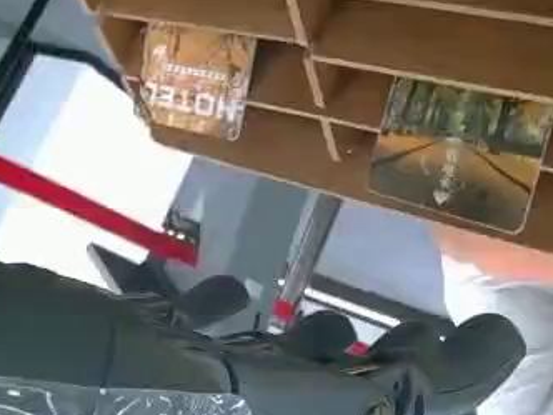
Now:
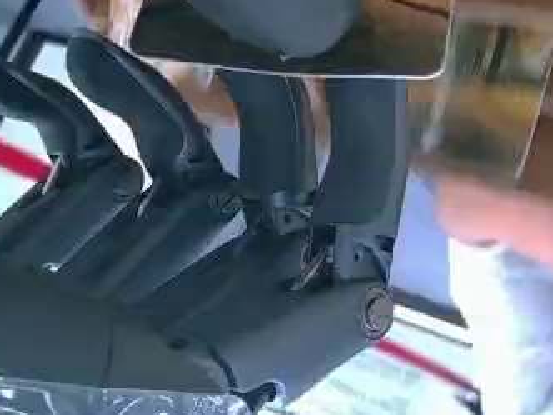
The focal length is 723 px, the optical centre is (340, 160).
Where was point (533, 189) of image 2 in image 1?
[530, 243]
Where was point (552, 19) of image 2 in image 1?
[547, 98]
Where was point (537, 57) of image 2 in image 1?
[537, 125]
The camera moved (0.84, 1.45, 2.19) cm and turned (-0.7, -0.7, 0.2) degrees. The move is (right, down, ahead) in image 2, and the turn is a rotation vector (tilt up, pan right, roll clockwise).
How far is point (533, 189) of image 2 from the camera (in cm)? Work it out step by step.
In image 1: (530, 243)
Lens distortion: small
With the camera's turn undone = (530, 243) rotated by (0.7, 0.7, -0.2) degrees = (539, 234)
Parallax in y = 234 − 189 = 45 px
Pixels from centre = 234 − 160 = 74 px
Depth = (focal length × move down − pixels from centre × move ahead) ÷ parallax = (723 × 1.45 − 74 × 2.19) ÷ 45 = (1048.35 − 162.06) ÷ 45 = 886.29 ÷ 45 = 19.7 cm
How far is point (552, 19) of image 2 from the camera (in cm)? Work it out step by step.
In image 1: (547, 98)
Lens distortion: small
With the camera's turn undone = (547, 98) rotated by (0.7, 0.7, -0.2) degrees = (557, 88)
Parallax in y = 88 − 19 = 69 px
Pixels from centre = 88 − 160 = -72 px
Depth = (focal length × move down − pixels from centre × move ahead) ÷ parallax = (723 × 1.45 − (-72) × 2.19) ÷ 69 = (1048.35 − (-157.68)) ÷ 69 = 1206.03 ÷ 69 = 17.5 cm
